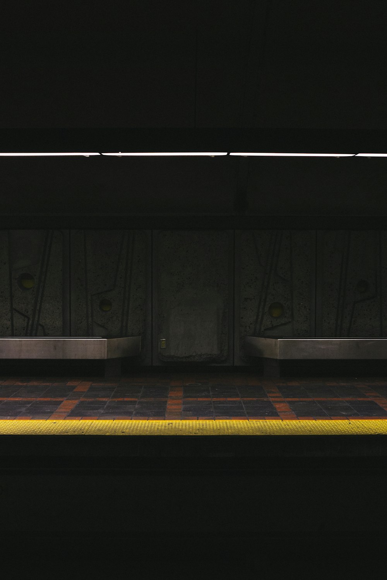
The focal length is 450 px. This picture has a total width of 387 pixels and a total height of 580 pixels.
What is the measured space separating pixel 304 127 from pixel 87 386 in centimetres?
414

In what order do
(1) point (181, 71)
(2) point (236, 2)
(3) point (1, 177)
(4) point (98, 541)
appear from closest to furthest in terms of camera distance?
1. (4) point (98, 541)
2. (2) point (236, 2)
3. (1) point (181, 71)
4. (3) point (1, 177)

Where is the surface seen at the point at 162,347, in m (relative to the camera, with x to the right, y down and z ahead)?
(-0.46, 0.87, 6.77)

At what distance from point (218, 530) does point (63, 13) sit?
4857mm

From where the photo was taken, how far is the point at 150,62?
15.7 ft

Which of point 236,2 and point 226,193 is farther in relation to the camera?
point 226,193

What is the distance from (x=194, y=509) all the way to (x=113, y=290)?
151 inches

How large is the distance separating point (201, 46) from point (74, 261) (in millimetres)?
3554

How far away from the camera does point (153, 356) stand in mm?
6793

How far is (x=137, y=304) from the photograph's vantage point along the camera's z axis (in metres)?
6.80

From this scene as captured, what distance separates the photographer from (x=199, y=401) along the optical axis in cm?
493

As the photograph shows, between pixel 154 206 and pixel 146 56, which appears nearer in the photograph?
pixel 146 56

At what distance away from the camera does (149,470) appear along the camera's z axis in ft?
11.7

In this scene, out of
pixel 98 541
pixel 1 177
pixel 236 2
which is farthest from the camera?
pixel 1 177

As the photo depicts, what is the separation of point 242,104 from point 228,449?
3585 mm

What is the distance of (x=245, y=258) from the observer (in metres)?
6.82

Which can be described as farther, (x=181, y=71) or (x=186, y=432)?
(x=181, y=71)

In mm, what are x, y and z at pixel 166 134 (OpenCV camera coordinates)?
(-215, -1225, 3535)

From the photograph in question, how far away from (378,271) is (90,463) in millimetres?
5140

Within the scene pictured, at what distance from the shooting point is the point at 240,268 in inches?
269

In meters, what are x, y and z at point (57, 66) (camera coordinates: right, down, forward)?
(-1.45, -2.38, 4.77)

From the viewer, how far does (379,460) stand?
3.58 meters

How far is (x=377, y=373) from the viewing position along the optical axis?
6.67 m
